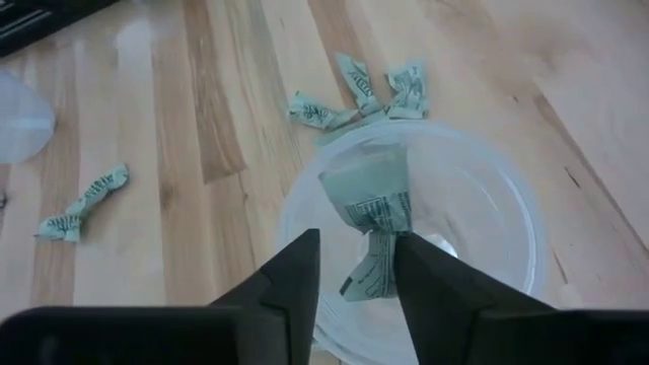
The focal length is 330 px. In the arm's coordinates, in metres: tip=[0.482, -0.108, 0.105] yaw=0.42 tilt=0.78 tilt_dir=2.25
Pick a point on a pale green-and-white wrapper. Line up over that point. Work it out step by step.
Pale green-and-white wrapper: pixel (370, 208)
Spot straight below the gripper: (385, 277)
Gap right in the image ≈ 0.004 m
Gap up in the image ≈ 0.010 m
Image right, in the arm's axes = (cos(yaw), sin(yaw)) = (cos(0.42), sin(0.42)) = (0.913, 0.408)
Image up, in the arm's axes = (-sin(yaw), cos(yaw)) = (-0.408, 0.913)
Move = gap right × image right + gap up × image up = 0.004 × (0.913, 0.408) + 0.010 × (-0.408, 0.913) = (0.000, 0.011) m
Goal = tip + move = (0.482, -0.108) + (0.000, 0.011) = (0.482, -0.097) m
Length of the move = √(0.000² + 0.011²) = 0.011 m
Lined up already (within 0.02 m)? 0.011 < 0.02, so yes
